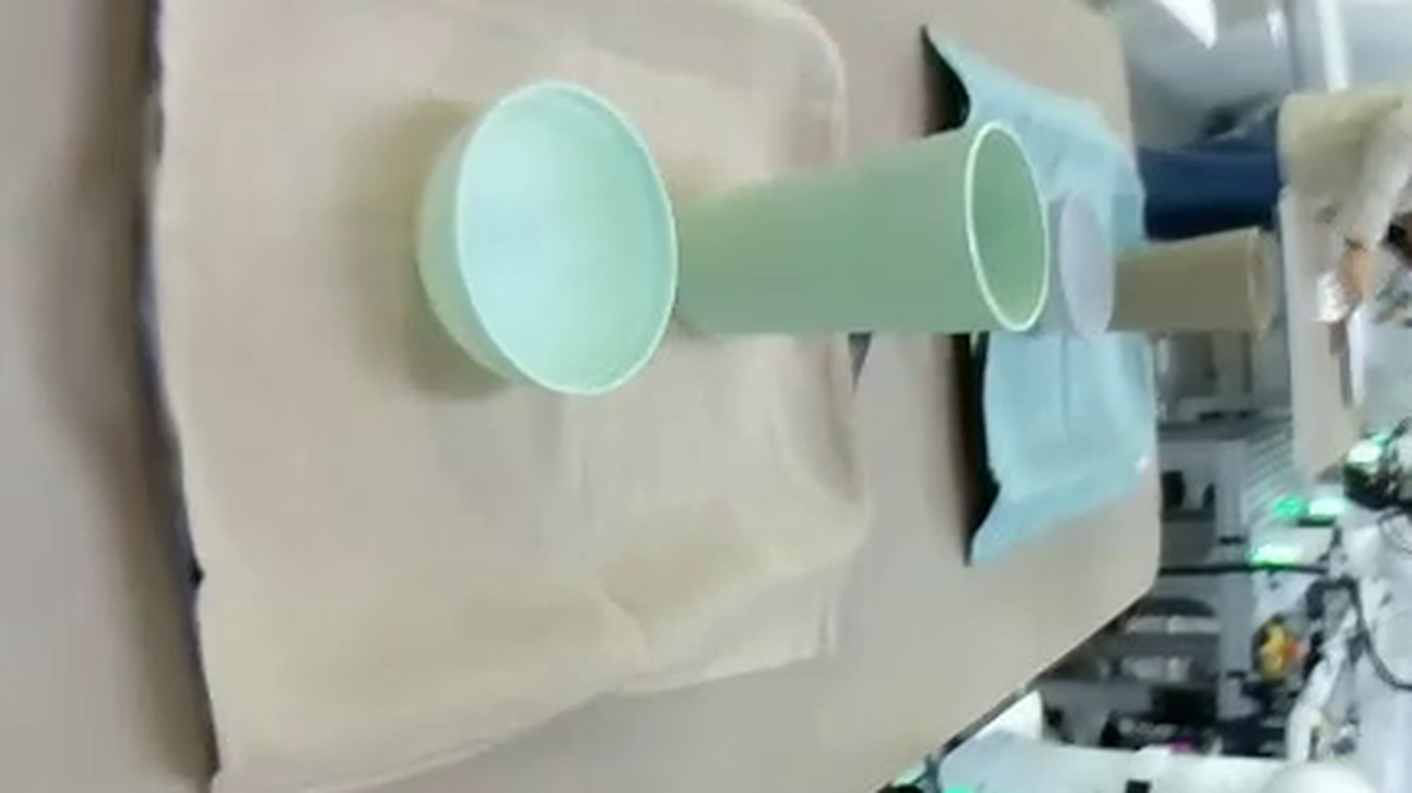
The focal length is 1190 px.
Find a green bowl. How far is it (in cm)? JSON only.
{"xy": [552, 240], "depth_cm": 46.0}
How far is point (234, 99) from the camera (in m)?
0.363
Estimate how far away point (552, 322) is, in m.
0.456
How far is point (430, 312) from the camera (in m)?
0.437
